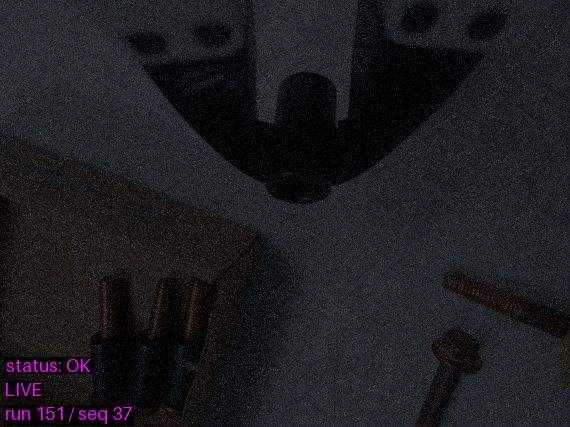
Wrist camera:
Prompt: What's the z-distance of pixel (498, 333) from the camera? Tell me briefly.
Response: Its depth is about 0.181 meters.

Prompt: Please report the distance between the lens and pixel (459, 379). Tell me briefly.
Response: Its depth is about 0.180 meters.

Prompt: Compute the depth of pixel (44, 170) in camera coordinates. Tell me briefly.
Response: Estimated at 0.170 meters.

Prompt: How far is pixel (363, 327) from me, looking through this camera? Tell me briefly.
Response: Maybe 0.194 meters.

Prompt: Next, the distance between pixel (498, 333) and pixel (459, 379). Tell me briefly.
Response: About 0.027 meters apart.

